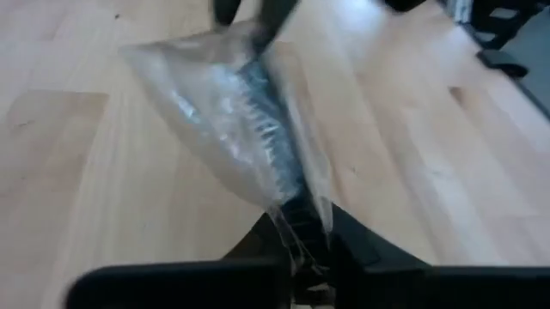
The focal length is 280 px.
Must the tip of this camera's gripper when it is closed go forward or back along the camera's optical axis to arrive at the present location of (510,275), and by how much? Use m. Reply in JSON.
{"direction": "back", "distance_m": 0.074}

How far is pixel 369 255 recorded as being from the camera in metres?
0.06

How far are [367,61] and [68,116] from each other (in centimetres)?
23.4

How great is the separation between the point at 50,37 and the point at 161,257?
18.3 cm

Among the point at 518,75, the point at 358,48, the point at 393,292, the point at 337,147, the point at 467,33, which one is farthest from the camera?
the point at 467,33

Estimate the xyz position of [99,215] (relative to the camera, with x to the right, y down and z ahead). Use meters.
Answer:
(-0.085, 0.028, 0.131)

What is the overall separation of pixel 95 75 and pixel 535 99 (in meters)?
0.39

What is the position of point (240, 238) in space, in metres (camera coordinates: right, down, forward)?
(-0.018, 0.040, 0.138)

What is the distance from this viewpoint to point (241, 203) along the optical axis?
14.9cm

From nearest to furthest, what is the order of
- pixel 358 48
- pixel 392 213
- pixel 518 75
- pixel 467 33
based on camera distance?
pixel 392 213
pixel 358 48
pixel 518 75
pixel 467 33

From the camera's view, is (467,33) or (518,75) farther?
(467,33)

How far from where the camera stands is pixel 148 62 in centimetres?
19.5

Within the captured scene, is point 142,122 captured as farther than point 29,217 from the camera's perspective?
Yes

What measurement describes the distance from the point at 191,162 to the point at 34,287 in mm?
84

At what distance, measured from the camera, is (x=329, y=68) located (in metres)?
0.24

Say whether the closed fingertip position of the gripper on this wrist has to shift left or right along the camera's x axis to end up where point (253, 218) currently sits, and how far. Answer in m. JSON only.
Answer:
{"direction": "left", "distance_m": 0.022}

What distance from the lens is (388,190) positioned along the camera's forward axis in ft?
0.57

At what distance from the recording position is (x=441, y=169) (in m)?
0.19

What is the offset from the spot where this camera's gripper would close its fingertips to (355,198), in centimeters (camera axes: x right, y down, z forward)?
(3.6, 0.5, 5.5)

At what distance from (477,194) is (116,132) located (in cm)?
23.2

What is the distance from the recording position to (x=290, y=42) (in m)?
0.25

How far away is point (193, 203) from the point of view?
0.14 m

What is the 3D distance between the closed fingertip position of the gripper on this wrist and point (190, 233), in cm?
6.1

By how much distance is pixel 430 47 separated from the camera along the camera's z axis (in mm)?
297

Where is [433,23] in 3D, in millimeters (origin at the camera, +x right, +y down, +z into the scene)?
(191, -164, 336)

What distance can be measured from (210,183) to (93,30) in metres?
0.16
